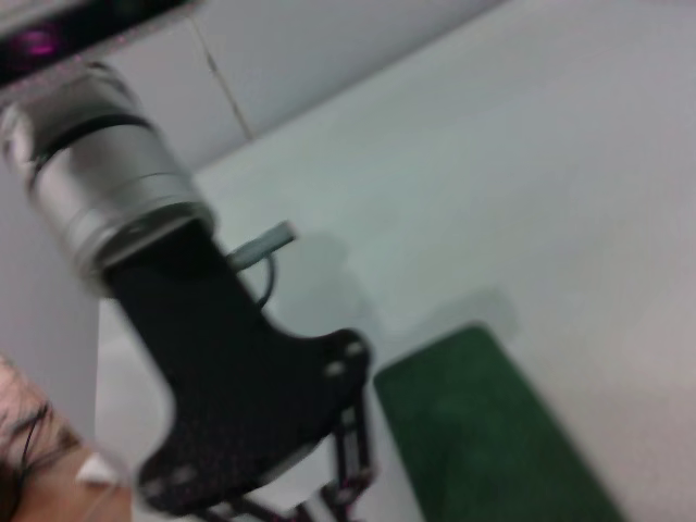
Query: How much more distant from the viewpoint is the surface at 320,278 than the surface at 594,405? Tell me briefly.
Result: Depth difference is 0.17 metres.
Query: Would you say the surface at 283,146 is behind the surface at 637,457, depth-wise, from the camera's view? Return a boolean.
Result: true
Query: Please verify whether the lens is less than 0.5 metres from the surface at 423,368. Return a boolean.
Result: true
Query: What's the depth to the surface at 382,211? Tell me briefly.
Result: The depth is 0.53 metres.
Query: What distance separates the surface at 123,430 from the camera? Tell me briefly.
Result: The surface at 123,430 sits about 0.43 metres away.
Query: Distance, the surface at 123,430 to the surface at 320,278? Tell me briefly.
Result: I'd say 0.17 metres.
